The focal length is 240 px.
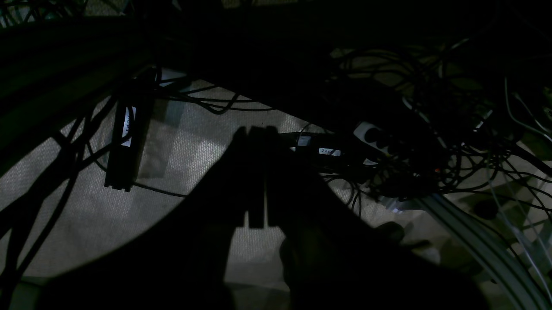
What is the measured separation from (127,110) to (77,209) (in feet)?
0.931

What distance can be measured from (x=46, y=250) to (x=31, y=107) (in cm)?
65.1

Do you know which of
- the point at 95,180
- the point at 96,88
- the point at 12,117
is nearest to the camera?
the point at 12,117

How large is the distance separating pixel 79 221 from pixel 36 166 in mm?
155

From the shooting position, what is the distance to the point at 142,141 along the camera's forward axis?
0.507 meters

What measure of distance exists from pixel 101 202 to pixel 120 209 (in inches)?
1.77

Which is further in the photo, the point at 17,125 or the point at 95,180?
the point at 95,180

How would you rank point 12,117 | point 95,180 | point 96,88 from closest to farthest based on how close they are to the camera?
point 12,117 → point 96,88 → point 95,180

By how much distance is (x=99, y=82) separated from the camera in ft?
0.699

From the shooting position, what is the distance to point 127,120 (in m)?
0.467

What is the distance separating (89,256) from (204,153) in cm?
40.7

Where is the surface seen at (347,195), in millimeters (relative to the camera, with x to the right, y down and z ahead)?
(245, 131, 778)

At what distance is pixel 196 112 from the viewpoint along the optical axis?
549 mm

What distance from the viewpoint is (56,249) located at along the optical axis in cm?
57.8

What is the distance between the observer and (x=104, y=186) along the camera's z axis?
1.763 feet

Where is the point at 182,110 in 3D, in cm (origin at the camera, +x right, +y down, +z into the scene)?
(-20.6, -10.5, 54.0)

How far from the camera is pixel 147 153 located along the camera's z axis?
56.1 centimetres

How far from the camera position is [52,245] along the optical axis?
571mm

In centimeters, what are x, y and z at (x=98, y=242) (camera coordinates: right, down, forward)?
(-44.2, 22.0, 59.5)

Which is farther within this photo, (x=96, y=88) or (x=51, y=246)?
(x=51, y=246)

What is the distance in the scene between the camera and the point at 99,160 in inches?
20.03

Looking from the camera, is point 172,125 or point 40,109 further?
point 172,125

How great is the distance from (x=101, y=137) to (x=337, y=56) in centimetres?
58.8
